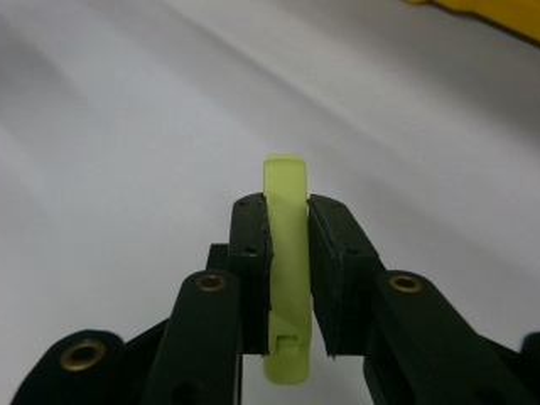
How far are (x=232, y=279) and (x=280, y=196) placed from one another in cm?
2.9

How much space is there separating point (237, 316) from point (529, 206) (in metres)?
0.153

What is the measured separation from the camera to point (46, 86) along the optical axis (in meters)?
0.225

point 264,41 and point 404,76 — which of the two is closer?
point 404,76

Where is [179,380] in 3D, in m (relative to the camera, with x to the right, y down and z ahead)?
(-0.012, 0.023, 0.047)

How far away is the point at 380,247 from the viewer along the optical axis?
0.160 metres

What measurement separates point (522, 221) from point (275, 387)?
0.122 meters

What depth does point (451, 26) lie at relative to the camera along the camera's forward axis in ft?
0.670

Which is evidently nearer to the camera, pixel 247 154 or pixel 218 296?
pixel 218 296

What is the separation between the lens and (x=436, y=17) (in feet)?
0.681

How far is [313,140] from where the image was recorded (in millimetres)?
185

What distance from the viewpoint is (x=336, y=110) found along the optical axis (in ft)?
0.627

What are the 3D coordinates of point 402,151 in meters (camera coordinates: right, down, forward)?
(0.063, -0.025, 0.177)

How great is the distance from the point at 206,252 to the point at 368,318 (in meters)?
0.106

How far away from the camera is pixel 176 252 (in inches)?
6.69

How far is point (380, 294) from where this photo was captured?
67 millimetres

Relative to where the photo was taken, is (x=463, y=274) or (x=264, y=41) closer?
(x=463, y=274)

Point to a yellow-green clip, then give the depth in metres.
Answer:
[284,253], 0.089 metres
